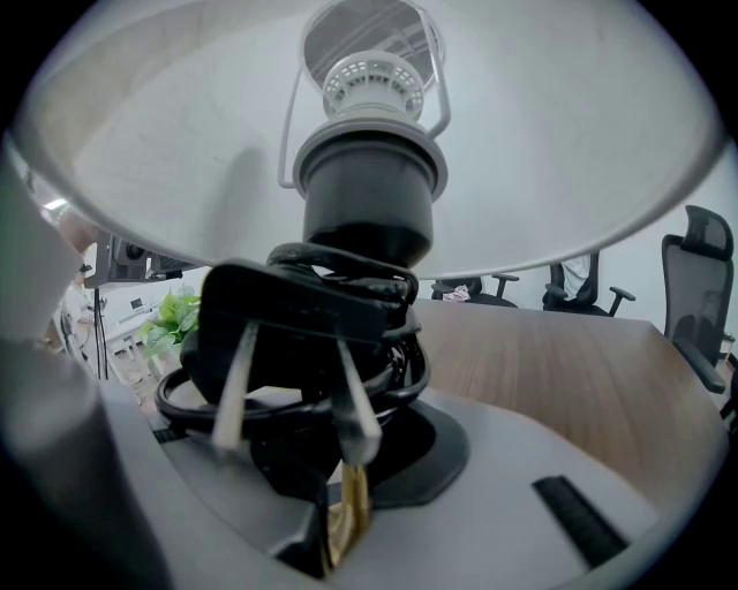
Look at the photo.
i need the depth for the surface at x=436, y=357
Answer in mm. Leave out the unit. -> 307
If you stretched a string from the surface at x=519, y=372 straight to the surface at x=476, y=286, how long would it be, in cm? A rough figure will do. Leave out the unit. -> 143
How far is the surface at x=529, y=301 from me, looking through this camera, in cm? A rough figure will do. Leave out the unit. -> 121
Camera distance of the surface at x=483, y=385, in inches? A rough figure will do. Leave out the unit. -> 9
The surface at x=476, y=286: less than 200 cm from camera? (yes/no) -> Yes
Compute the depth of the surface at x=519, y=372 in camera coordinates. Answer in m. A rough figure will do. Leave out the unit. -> 0.22
